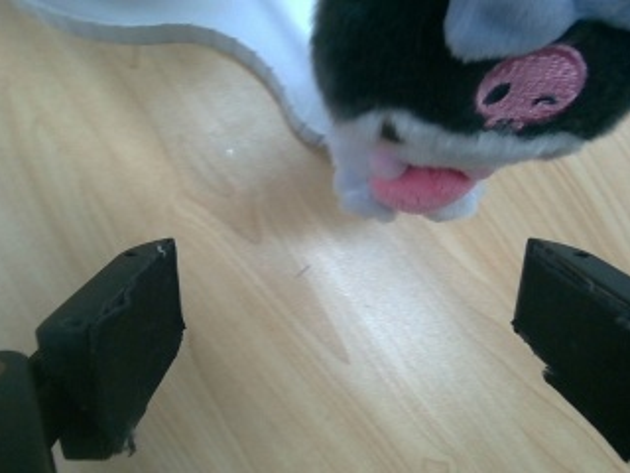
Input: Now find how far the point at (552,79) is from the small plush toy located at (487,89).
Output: Around 1.1 centimetres.
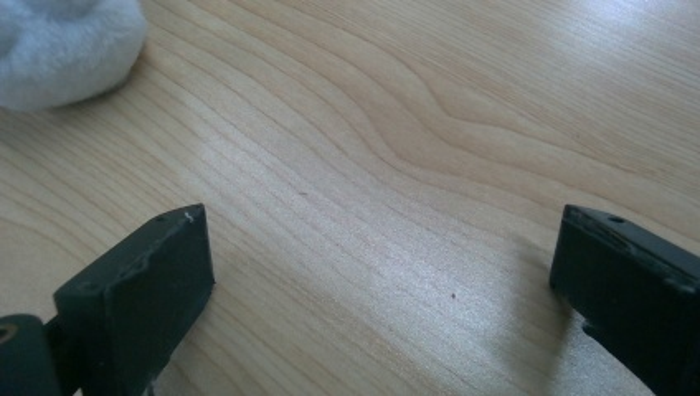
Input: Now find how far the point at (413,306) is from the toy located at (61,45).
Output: Around 12.3 centimetres.
